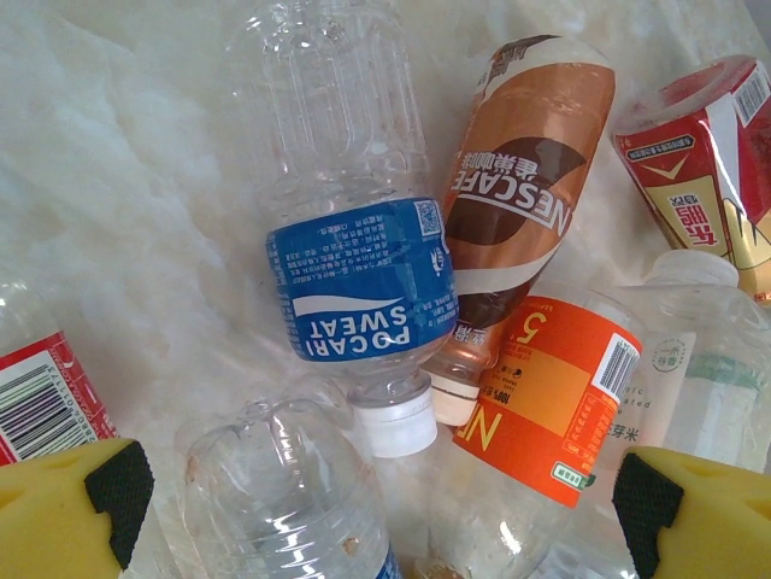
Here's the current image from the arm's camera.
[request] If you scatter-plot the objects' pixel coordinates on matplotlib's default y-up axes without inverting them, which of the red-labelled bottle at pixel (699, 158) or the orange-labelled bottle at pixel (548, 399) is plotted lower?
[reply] The red-labelled bottle.
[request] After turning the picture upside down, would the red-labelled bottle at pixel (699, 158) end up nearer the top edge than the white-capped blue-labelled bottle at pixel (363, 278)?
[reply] No.
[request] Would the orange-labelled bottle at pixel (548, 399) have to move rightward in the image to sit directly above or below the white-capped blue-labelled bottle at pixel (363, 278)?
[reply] No.
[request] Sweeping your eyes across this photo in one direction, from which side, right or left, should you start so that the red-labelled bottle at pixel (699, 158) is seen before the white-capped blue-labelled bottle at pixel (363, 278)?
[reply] Right.
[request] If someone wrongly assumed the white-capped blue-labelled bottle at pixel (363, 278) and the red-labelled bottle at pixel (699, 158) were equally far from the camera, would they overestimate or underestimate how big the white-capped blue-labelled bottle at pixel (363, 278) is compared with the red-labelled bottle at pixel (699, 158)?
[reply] Overestimate.
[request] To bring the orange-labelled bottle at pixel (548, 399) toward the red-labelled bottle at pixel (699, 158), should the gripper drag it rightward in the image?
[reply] Yes.
